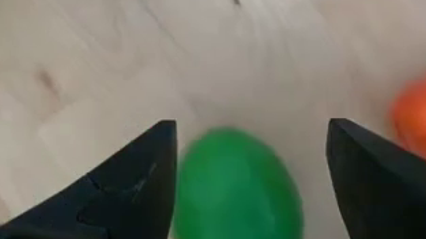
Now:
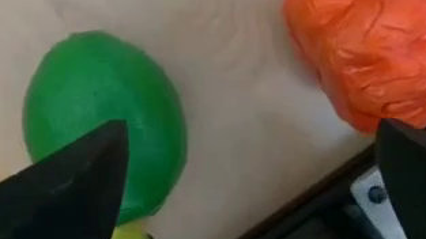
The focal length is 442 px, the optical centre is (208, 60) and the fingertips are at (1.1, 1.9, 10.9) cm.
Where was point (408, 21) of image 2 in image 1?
out of view
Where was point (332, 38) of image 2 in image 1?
out of view
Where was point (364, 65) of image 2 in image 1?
out of view
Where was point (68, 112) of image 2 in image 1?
[208, 198]
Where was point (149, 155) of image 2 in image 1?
out of view
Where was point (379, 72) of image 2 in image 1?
out of view
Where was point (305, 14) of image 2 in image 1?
[414, 122]
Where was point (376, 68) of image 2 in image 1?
out of view
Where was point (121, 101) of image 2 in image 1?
[251, 190]
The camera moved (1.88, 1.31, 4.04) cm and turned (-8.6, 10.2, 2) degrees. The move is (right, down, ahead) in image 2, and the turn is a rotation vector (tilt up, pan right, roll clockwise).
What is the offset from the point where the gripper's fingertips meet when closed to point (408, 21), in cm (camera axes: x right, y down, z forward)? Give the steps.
Match in image 1: out of view, so can't triangulate
Estimated depth ~ 15.4 cm
Right of the camera = (x - centre x) * depth / focal length = (408 - 208) * 15.4 / 442 = 7.0 cm
Down from the camera = (y - centre y) * depth / focal length = (21 - 60) * 15.4 / 442 = -1.4 cm
Offset = (right, down, depth) - fingertips = (7.0, -1.4, 15.4) - (1.1, 1.9, 10.9) = (5.9, -3.3, 4.5) cm
Would the fingertips close on that exact spot? no
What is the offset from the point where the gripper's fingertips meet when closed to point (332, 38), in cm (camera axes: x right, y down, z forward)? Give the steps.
Match in image 1: out of view, so can't triangulate
Estimated depth ~ 16.2 cm
Right of the camera = (x - centre x) * depth / focal length = (332 - 208) * 16.2 / 442 = 4.5 cm
Down from the camera = (y - centre y) * depth / focal length = (38 - 60) * 16.2 / 442 = -0.8 cm
Offset = (right, down, depth) - fingertips = (4.5, -0.8, 16.2) - (1.1, 1.9, 10.9) = (3.4, -2.7, 5.3) cm
Would the fingertips close on that exact spot? no
